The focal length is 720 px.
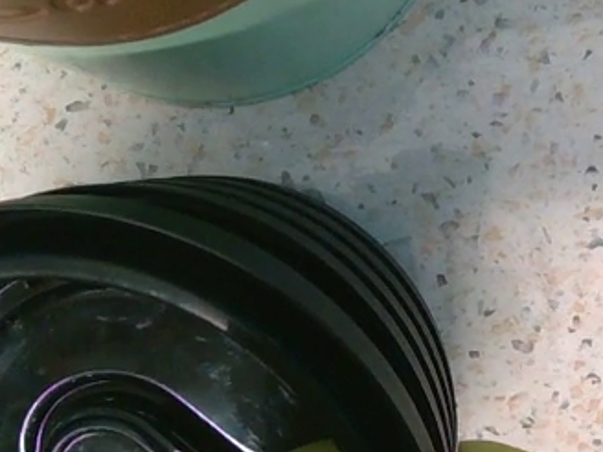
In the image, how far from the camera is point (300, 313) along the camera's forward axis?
0.077 meters

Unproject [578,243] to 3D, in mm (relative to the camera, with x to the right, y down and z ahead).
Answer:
(58, 4, 145)

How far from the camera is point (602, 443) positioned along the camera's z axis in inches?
5.74

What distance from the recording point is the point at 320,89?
0.500ft

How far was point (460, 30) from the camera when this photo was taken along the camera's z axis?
0.147m

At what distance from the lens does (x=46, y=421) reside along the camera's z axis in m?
0.107

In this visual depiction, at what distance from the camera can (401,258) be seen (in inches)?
5.95

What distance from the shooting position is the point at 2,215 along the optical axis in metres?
0.083

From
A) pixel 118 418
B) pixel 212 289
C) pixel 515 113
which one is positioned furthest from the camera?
pixel 515 113

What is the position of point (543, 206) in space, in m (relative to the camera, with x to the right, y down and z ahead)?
(0.051, -0.004, 0.146)

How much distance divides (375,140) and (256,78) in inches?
1.19

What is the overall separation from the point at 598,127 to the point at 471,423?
68 millimetres

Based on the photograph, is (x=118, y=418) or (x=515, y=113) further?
(x=515, y=113)

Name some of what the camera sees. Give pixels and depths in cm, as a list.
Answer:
- top lid (120, 423): 10.3 cm

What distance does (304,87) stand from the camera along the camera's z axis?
0.493 feet

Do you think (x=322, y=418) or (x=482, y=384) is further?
(x=482, y=384)

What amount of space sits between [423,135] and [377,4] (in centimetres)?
3.1

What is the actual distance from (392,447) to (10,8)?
0.195 ft
